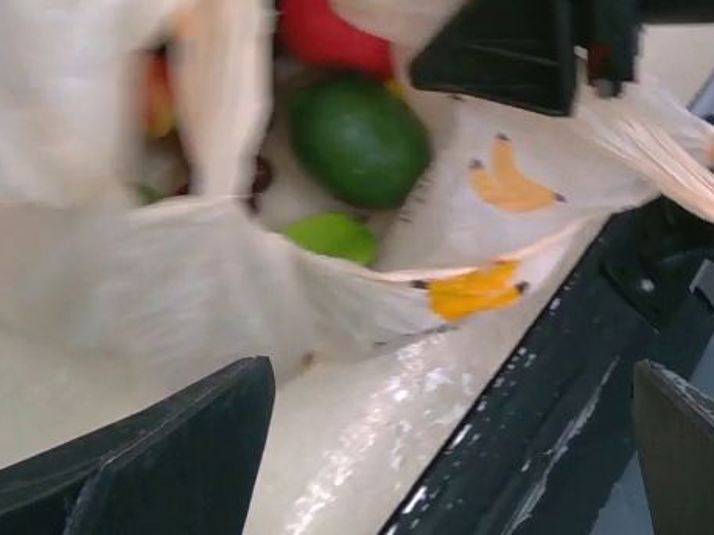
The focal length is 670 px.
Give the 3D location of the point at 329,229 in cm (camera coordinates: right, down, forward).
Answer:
(-1.3, -2.0, 35.6)

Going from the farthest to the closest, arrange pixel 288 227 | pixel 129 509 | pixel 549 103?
1. pixel 288 227
2. pixel 549 103
3. pixel 129 509

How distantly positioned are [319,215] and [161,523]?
26.7 cm

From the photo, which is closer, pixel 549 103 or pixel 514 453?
pixel 549 103

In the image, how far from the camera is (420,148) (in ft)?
1.129

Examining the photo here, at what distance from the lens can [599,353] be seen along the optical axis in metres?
0.440

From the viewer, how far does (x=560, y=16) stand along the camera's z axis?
0.235 m

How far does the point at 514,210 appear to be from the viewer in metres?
0.311

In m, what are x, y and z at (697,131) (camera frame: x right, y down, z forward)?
(0.150, -0.061, 0.273)

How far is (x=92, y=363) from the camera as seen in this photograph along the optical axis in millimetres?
343

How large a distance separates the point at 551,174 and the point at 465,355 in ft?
0.476

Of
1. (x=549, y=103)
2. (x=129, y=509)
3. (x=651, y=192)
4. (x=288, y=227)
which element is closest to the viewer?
(x=129, y=509)

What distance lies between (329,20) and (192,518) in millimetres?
273

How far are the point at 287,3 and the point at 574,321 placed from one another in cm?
26.6

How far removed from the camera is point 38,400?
13.10 inches

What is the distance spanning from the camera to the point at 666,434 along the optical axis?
112mm

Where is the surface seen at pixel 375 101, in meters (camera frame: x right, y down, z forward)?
(0.011, -0.086, 0.350)

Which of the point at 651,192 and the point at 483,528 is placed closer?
the point at 651,192

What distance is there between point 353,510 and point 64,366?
0.161 metres

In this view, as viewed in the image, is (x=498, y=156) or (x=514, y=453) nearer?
(x=498, y=156)

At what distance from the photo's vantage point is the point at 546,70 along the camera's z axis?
0.842 feet

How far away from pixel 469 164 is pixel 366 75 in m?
0.081

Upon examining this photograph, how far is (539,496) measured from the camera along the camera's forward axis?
40.1cm
